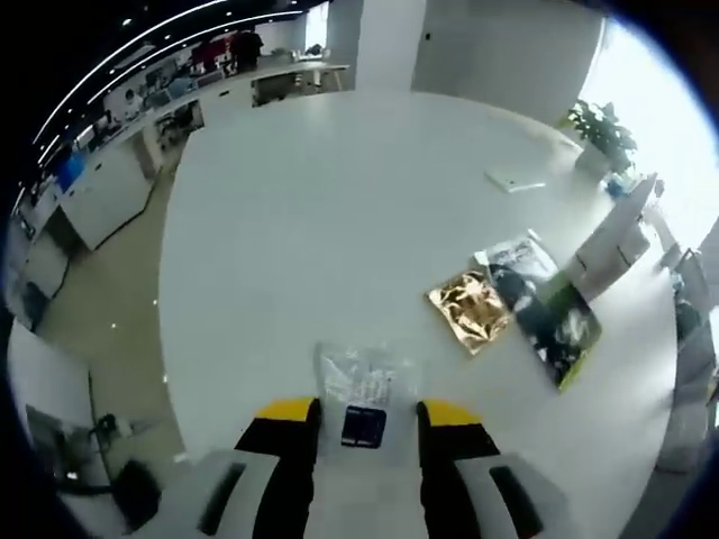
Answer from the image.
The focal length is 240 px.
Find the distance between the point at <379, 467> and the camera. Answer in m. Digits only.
0.121
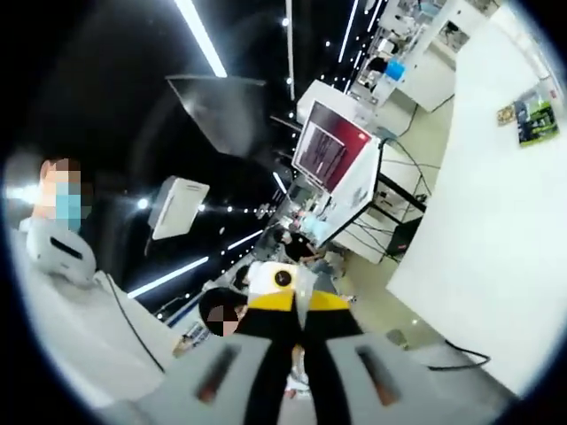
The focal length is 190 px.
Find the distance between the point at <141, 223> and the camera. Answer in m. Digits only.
2.016
